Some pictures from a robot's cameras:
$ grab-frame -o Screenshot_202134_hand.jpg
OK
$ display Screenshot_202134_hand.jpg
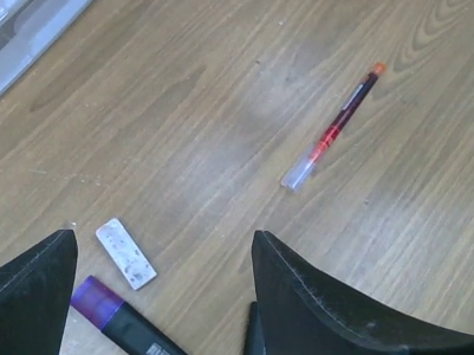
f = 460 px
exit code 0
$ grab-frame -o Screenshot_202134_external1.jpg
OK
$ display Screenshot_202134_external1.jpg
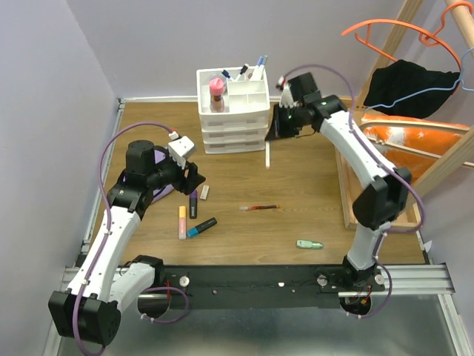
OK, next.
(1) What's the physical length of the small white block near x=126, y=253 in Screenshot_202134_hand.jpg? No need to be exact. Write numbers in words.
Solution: Six centimetres
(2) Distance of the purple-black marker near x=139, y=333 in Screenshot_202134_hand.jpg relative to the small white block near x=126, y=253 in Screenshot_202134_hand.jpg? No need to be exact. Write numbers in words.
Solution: Six centimetres
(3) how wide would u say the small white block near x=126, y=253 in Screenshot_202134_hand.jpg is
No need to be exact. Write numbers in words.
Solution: Two centimetres
